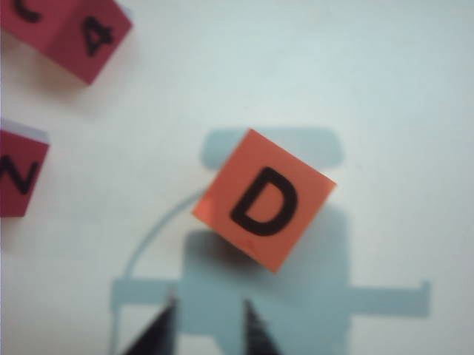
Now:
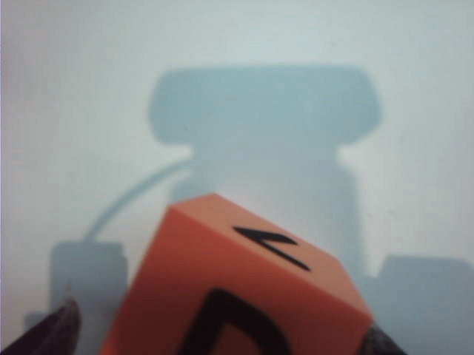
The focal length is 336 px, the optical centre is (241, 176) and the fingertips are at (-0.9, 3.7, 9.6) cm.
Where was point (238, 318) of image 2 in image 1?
[274, 180]
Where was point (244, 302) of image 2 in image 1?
[279, 173]
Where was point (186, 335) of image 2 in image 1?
[248, 187]
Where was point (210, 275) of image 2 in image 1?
[263, 159]
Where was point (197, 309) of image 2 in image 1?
[255, 175]
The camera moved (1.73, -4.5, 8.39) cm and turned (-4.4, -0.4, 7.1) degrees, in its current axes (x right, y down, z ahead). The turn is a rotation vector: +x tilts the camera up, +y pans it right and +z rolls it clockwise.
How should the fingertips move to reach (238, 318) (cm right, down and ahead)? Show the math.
In image 1: (274, 180)
Lens distortion: small
With the camera's turn undone = (274, 180) rotated by (4.4, 0.4, -7.1) degrees = (275, 150)
Shift in y = 150 − 318 = -168 px
Pixels from centre = 150 − 176 = -26 px
Depth = (focal length × move down − pixels from centre × move ahead) / shift = (336 × (-4.5) − (-26) × 8.39) / (-168) = (-1512 − (-218.14)) / (-168) = -1293.86 / (-168) = 7.7 cm
Right of the camera = (x − centre x) × depth / focal length = (238 − 241) × 7.7 / 336 = -0.1 cm
Down from the camera = (y − centre y) × depth / focal length = (318 − 176) × 7.7 / 336 = 3.3 cm
Offset = (right, down, depth) − fingertips = (-0.1, 3.3, 7.7) − (-0.9, 3.7, 9.6) = (0.8, -0.4, -1.9) cm
Between the fingers? maybe
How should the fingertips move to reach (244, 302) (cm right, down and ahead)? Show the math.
In image 1: (279, 173)
Lens distortion: small
With the camera's turn undone = (279, 173) rotated by (4.4, 0.4, -7.1) degrees = (279, 142)
Shift in y = 142 − 302 = -160 px
Pixels from centre = 142 − 176 = -34 px
Depth = (focal length × move down − pixels from centre × move ahead) / shift = (336 × (-4.5) − (-34) × 8.39) / (-160) = (-1512 − (-285.26)) / (-160) = -1226.74 / (-160) = 7.7 cm
Right of the camera = (x − centre x) × depth / focal length = (244 − 241) × 7.7 / 336 = 0.1 cm
Down from the camera = (y − centre y) × depth / focal length = (302 − 176) × 7.7 / 336 = 2.9 cm
Offset = (right, down, depth) − fingertips = (0.1, 2.9, 7.7) − (-0.9, 3.7, 9.6) = (1.0, -0.8, -1.9) cm
Between the fingers? maybe
